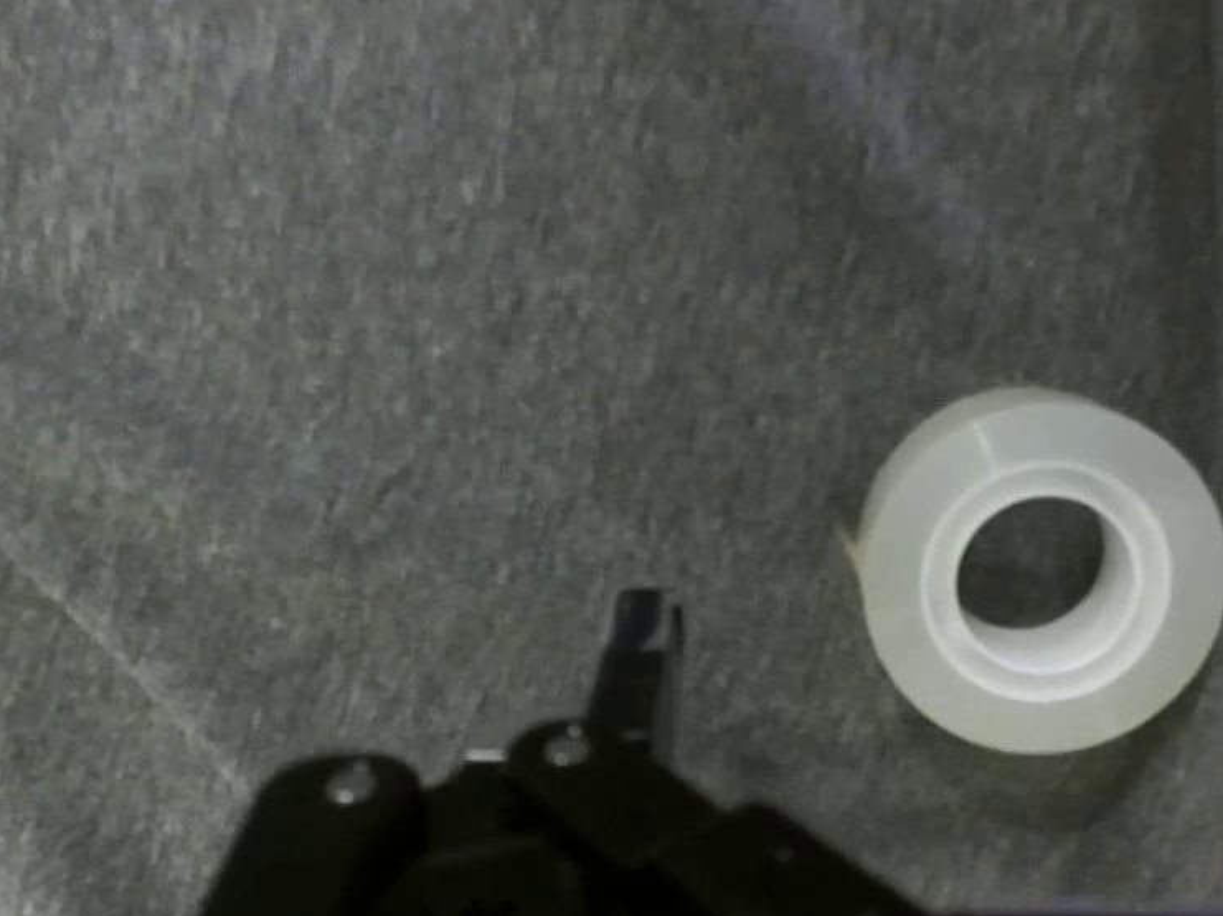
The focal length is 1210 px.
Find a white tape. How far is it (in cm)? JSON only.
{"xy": [1042, 689], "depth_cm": 18.8}
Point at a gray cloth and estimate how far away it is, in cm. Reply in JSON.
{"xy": [396, 259], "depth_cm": 18.9}
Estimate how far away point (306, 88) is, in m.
0.184
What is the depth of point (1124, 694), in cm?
18.8
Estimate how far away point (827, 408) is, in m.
0.192
